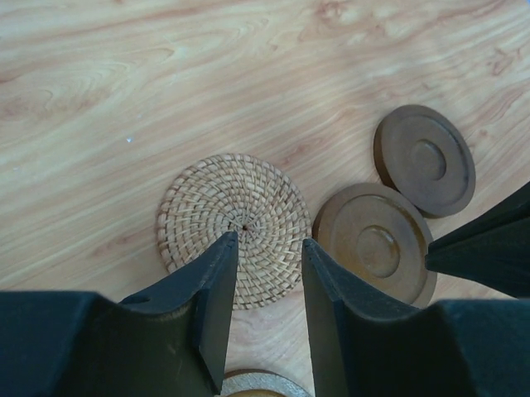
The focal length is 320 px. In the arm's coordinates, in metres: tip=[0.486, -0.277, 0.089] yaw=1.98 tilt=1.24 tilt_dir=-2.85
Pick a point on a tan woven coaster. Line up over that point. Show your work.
Tan woven coaster: at (228, 192)
Spot straight below the gripper: (234, 263)
Error right in the image: about -0.008 m
Error up in the image: about 0.048 m
Image right, in the arm's axes = (cos(yaw), sin(yaw)) = (cos(1.98), sin(1.98)) = (-0.398, 0.917)
Image up, in the arm's axes = (-sin(yaw), cos(yaw)) = (-0.917, -0.398)
Move = error right * image right + error up * image up = -0.008 * (-0.398, 0.917) + 0.048 * (-0.917, -0.398) = (-0.041, -0.026) m
Goal = tip + move = (0.486, -0.277) + (-0.041, -0.026) = (0.445, -0.303) m
Length of the move = sqrt((-0.041)^2 + (-0.026)^2) = 0.049 m
Lined up before moving (within 0.02 m)? 0.049 >= 0.02, so no
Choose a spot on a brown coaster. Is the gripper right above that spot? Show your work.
Brown coaster: at (422, 155)
Spot straight below the gripper: (234, 263)
Error right in the image: about 0.166 m
Error up in the image: about 0.110 m
Image right, in the arm's axes = (cos(yaw), sin(yaw)) = (cos(1.98), sin(1.98)) = (-0.398, 0.917)
Image up, in the arm's axes = (-sin(yaw), cos(yaw)) = (-0.917, -0.398)
Move = error right * image right + error up * image up = 0.166 * (-0.398, 0.917) + 0.110 * (-0.917, -0.398) = (-0.167, 0.108) m
Goal = tip + move = (0.486, -0.277) + (-0.167, 0.108) = (0.319, -0.169) m
Length of the move = sqrt((-0.167)^2 + 0.108^2) = 0.199 m
Lined up (within 0.02 m)? 0.199 >= 0.02, so no
